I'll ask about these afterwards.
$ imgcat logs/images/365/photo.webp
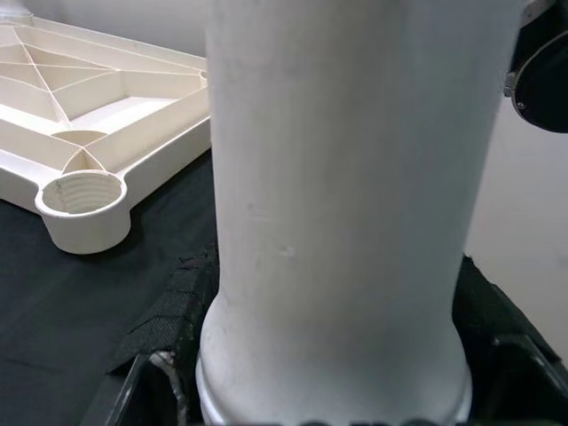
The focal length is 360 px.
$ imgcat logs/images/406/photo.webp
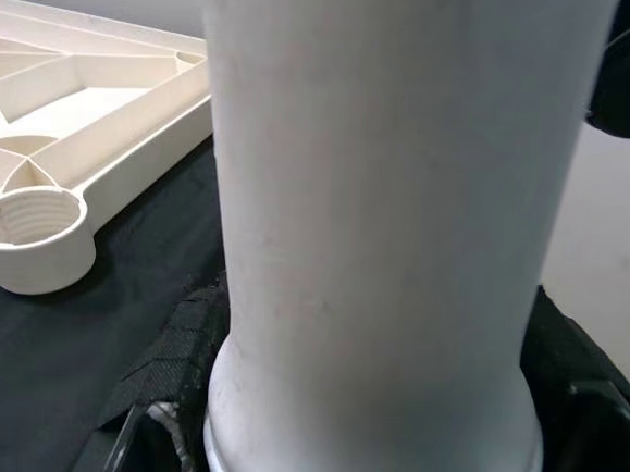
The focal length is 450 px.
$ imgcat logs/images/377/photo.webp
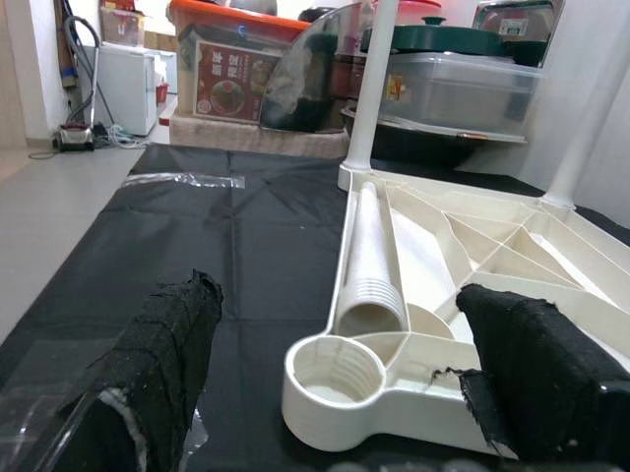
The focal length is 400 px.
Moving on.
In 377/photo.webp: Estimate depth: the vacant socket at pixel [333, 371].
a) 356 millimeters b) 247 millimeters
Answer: b) 247 millimeters
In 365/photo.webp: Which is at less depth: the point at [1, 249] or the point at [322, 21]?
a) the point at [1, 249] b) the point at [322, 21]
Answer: b) the point at [322, 21]
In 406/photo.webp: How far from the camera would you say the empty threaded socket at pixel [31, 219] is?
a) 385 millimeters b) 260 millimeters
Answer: b) 260 millimeters
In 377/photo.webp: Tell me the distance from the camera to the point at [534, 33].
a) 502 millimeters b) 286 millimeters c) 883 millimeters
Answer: c) 883 millimeters
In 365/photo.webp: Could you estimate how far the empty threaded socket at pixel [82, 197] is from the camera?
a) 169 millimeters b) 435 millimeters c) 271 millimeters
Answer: c) 271 millimeters
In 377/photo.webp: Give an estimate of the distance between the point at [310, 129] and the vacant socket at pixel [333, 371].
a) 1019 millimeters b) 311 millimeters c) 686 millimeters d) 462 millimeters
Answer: a) 1019 millimeters
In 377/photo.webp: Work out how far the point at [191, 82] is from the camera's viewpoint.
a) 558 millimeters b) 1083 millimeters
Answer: b) 1083 millimeters
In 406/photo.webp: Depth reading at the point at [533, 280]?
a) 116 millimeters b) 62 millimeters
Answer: b) 62 millimeters
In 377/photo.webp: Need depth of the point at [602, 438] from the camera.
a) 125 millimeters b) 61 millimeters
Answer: b) 61 millimeters
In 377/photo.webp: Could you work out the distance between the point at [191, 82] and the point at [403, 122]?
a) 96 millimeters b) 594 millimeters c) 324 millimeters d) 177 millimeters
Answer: b) 594 millimeters
